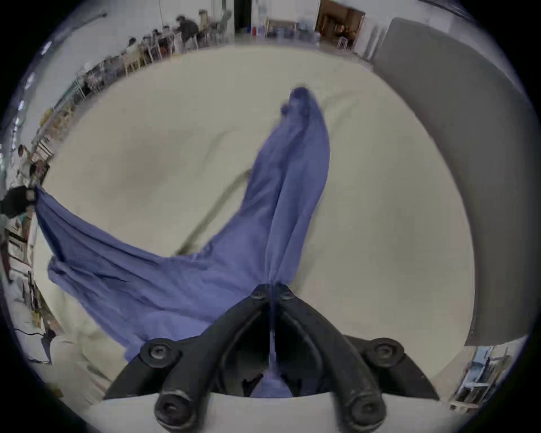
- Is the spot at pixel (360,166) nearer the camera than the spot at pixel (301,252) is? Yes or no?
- No.
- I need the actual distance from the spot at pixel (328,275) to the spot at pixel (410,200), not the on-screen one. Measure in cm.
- 23.2 cm.
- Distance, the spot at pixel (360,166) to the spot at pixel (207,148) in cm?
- 27.0 cm.
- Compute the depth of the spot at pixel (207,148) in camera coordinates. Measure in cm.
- 24.5 cm.
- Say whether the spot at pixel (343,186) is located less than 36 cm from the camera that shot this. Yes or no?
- Yes.
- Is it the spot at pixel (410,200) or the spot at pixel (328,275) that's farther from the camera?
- The spot at pixel (410,200).
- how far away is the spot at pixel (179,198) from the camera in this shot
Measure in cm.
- 21.1 cm.
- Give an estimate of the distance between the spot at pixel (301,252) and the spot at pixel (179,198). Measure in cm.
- 18.9 cm.
